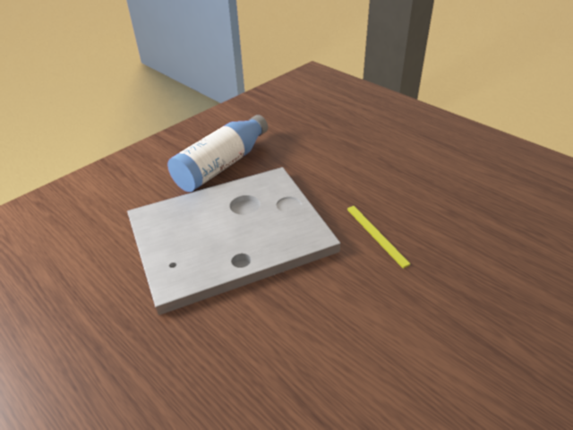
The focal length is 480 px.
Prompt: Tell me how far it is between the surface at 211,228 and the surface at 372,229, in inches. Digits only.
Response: 7.7

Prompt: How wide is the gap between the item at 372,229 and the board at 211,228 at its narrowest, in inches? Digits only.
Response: 1.8

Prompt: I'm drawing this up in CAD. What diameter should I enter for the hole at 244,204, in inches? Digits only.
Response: 1.5

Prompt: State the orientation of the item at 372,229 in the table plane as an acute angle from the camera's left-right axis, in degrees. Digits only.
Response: 63

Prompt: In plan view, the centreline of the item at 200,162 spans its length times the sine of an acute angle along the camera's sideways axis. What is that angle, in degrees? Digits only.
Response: 40

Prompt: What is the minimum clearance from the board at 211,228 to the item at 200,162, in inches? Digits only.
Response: 0.3

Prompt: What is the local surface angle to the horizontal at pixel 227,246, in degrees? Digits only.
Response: 0

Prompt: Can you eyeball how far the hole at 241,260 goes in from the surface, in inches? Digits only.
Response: 0.4

